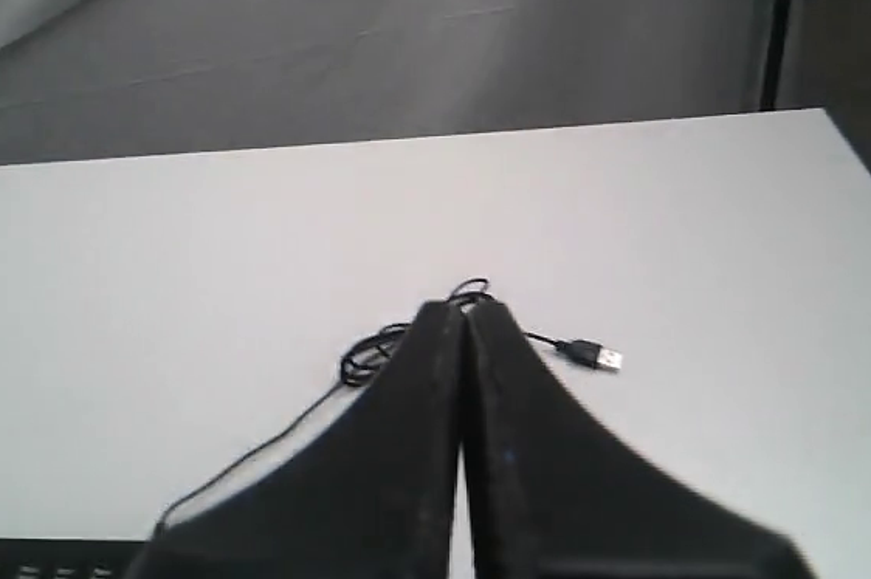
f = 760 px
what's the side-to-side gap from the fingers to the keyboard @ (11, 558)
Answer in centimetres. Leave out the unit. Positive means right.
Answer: -22.0
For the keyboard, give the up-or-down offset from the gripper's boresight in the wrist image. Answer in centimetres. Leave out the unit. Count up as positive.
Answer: -23.7
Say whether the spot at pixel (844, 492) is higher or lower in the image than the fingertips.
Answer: lower
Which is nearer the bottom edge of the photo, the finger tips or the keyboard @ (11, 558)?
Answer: the keyboard @ (11, 558)
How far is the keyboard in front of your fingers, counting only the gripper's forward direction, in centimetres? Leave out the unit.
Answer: 19.7
